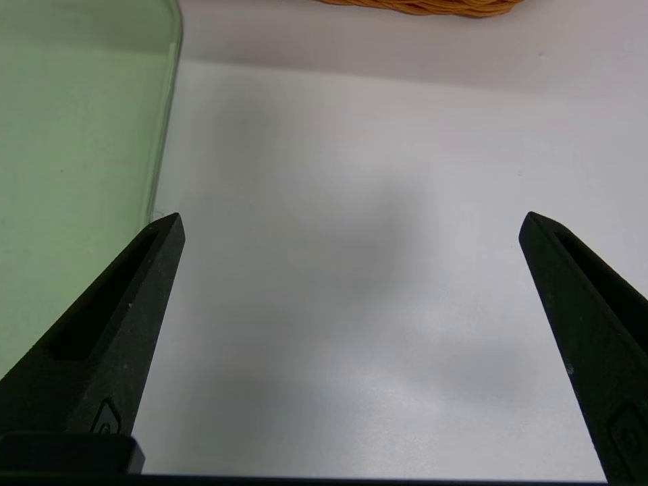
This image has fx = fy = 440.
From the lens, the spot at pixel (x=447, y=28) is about 24.3 cm away.
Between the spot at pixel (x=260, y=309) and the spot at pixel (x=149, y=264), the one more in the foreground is the spot at pixel (x=149, y=264).
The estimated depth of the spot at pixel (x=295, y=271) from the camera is 22.4 cm.
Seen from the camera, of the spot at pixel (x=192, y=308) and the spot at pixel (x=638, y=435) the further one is the spot at pixel (x=192, y=308).
